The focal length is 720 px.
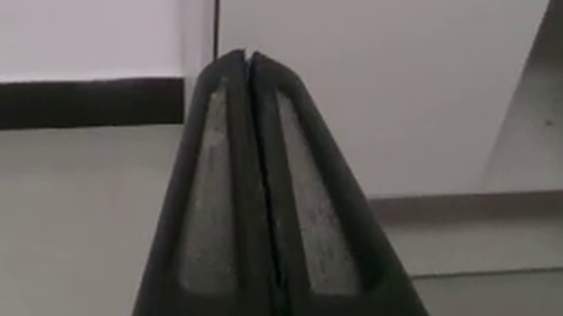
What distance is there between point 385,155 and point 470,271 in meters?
0.214

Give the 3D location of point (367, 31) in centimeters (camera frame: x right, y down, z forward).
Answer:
(5.6, -8.6, 48.4)

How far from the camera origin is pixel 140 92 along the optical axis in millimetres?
761

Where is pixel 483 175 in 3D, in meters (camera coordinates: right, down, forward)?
(0.162, 0.013, 0.608)

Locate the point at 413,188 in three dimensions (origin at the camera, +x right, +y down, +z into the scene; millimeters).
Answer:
(105, 24, 606)

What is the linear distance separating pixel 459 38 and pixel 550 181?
0.216m

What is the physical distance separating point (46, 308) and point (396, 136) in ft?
1.146

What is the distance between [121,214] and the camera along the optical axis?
71.3 centimetres

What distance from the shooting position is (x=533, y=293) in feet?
2.391

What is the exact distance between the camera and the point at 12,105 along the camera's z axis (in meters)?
0.740

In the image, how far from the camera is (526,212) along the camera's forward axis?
30.27 inches

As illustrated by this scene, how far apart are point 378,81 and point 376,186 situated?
108 millimetres

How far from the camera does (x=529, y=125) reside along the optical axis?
0.699 meters

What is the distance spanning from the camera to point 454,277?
727 millimetres

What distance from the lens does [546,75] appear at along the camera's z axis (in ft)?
2.457

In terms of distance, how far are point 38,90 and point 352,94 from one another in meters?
0.380

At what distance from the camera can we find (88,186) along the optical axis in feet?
2.392

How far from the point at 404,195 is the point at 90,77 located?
355mm
